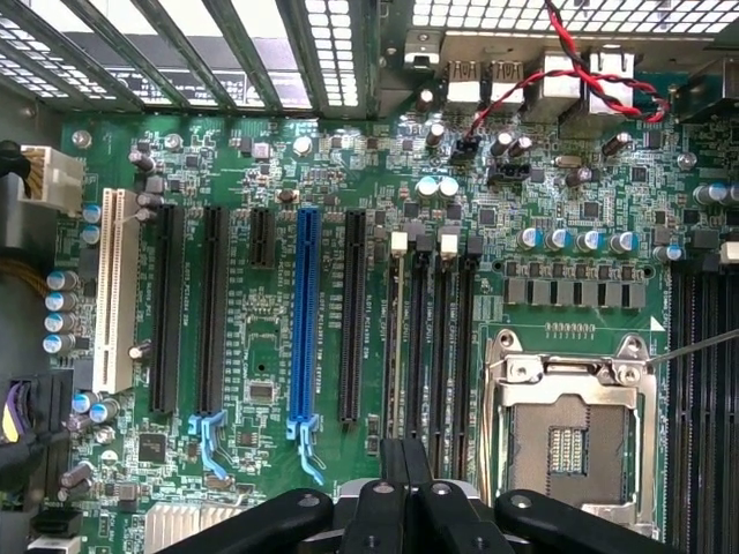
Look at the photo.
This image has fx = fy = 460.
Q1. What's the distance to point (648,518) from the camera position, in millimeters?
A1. 195 mm

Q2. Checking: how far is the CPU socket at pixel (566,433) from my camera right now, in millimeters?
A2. 197 mm

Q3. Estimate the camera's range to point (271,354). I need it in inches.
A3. 7.9 in

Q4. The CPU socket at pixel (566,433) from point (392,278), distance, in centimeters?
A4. 10.2 cm

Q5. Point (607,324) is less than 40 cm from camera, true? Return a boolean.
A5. true

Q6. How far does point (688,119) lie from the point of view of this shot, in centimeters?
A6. 19.7 cm

